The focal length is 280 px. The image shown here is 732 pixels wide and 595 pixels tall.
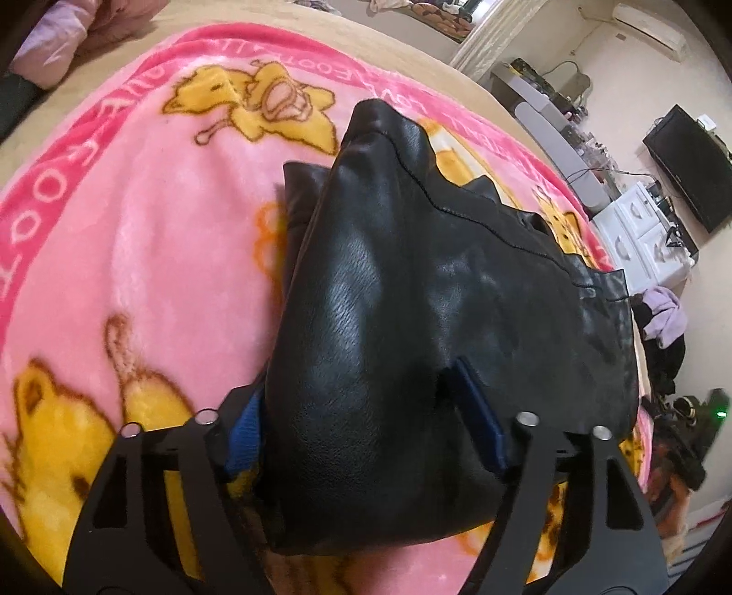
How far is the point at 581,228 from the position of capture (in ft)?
1.627

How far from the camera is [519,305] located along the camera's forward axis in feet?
0.571

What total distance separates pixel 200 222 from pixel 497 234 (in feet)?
0.668

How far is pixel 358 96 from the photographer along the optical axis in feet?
1.062

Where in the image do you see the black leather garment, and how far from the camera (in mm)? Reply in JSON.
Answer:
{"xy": [411, 320], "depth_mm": 115}

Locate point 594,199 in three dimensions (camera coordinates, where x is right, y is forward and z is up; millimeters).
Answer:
(1321, 1166, 534)

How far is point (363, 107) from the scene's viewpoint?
0.509ft

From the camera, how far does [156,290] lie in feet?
0.370

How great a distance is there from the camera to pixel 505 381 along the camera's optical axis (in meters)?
0.137

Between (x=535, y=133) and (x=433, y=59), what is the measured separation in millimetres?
1072

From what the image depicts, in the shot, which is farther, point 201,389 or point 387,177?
point 387,177

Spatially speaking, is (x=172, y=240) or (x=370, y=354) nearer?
(x=370, y=354)

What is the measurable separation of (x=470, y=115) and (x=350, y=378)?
651 millimetres

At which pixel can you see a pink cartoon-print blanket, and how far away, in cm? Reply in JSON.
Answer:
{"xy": [137, 238], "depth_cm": 11.9}

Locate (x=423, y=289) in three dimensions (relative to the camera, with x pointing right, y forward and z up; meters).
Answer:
(0.028, 0.133, 0.001)

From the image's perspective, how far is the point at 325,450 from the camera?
3.02 inches

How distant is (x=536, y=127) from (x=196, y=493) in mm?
2356

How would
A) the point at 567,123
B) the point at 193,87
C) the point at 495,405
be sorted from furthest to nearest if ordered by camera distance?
the point at 567,123 → the point at 193,87 → the point at 495,405

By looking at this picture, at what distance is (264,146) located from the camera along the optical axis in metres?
0.199
